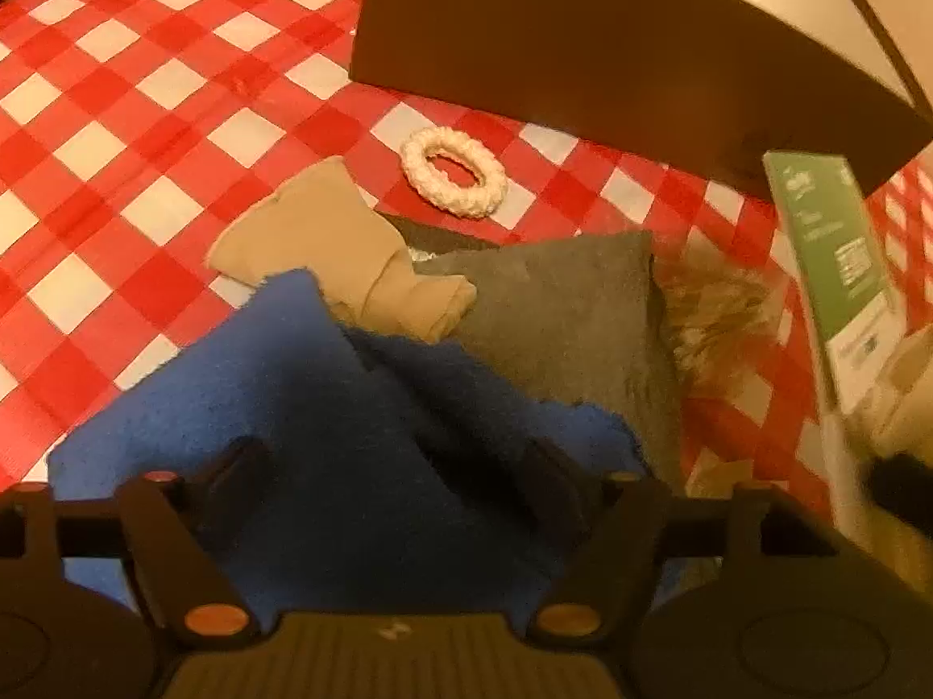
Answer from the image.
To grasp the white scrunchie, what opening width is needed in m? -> 0.053 m
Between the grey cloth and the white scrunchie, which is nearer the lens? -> the grey cloth
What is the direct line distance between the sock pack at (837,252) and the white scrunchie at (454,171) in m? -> 0.178 m
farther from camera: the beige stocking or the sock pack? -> the beige stocking
